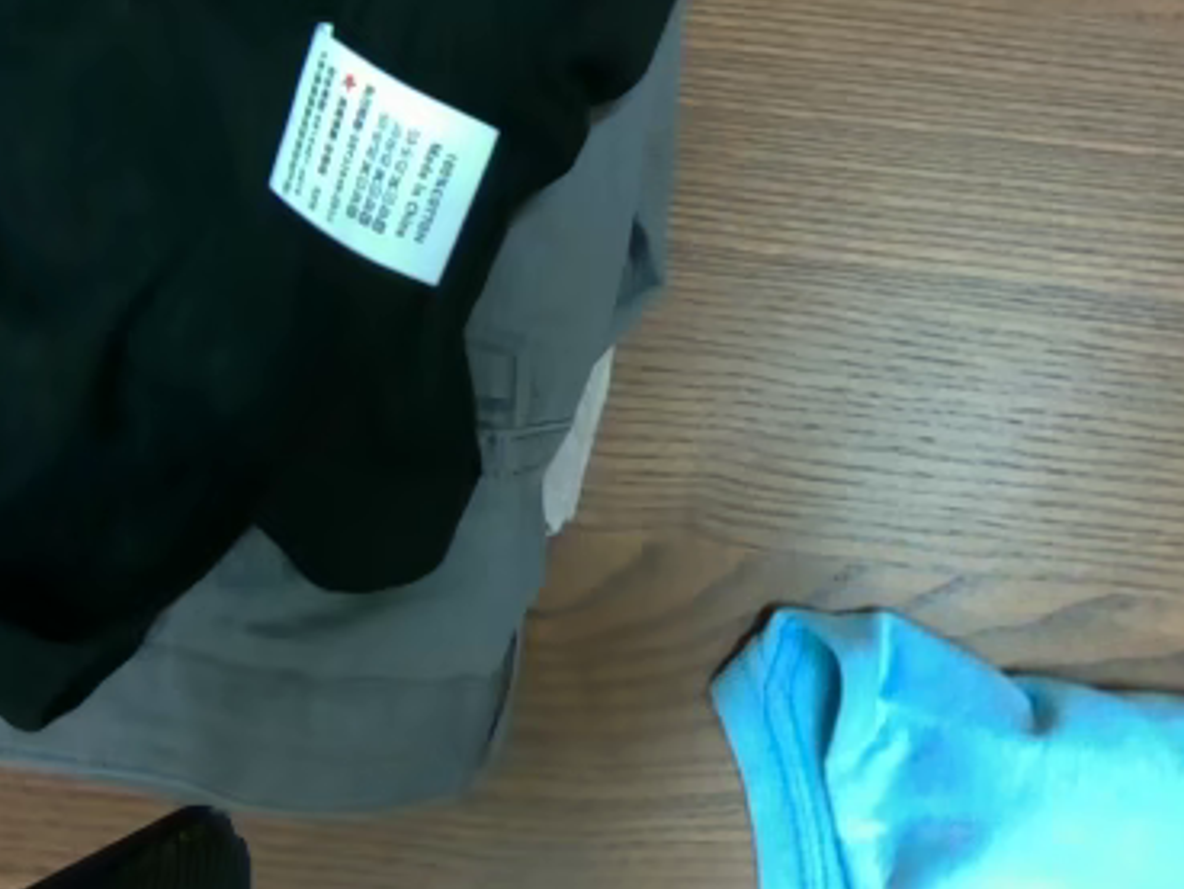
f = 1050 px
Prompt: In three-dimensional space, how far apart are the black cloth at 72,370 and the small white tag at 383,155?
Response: 6.7 centimetres.

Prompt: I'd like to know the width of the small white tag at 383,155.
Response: 2.9 centimetres.

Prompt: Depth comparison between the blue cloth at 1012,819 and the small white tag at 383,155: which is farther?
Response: The blue cloth.

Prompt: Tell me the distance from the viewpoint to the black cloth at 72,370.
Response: 16.8 centimetres.

